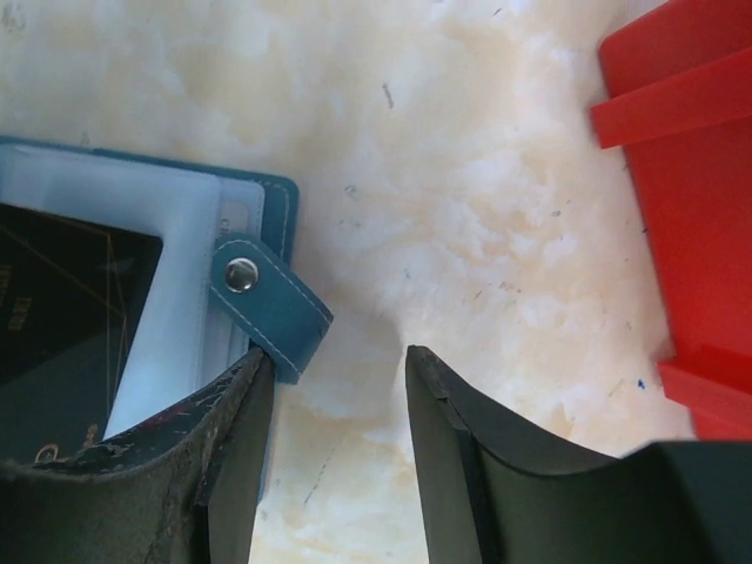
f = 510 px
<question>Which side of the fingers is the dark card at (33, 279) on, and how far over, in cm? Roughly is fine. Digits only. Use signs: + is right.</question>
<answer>-7</answer>
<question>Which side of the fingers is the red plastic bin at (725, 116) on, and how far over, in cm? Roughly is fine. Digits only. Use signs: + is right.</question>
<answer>+9</answer>
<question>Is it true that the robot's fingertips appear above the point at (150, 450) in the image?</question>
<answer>yes</answer>
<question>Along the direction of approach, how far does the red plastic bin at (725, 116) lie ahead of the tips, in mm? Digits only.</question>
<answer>23</answer>
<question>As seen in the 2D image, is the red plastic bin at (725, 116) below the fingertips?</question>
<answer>no</answer>
